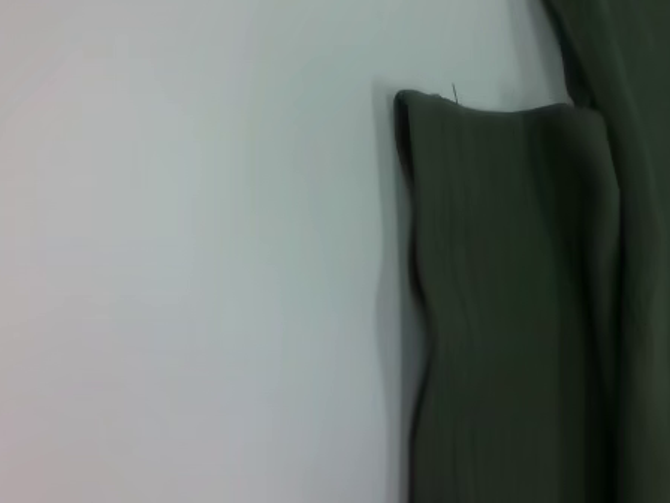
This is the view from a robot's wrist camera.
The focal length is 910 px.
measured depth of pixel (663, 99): 32.5 cm
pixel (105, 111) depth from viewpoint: 20.1 cm
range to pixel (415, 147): 24.5 cm
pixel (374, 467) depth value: 20.6 cm
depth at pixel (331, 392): 20.7 cm
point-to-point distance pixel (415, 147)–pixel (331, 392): 7.5 cm
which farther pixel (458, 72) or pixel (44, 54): pixel (458, 72)
